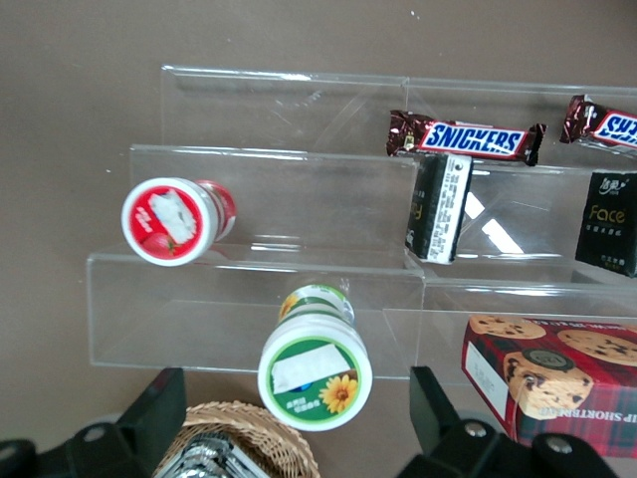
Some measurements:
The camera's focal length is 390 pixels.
<question>If the green gum @ (316,369) tows the red gum @ (169,220) behind it, which way is the pair heading in the image, left or right?</question>
<answer>Right.</answer>
<question>If the robot collected items in top-down order as shown in the photo, which of the red gum @ (169,220) or the green gum @ (316,369) would be collected later?</question>
<answer>The green gum.</answer>
<question>Poking the green gum @ (316,369) so it drifts away from the red gum @ (169,220): left or right side, as the camera sees it?</question>
<answer>Left.</answer>
<question>If paint floods the photo upward from the bottom, does the red gum @ (169,220) stay clear of it longer than the green gum @ (316,369)?</question>
<answer>Yes.</answer>
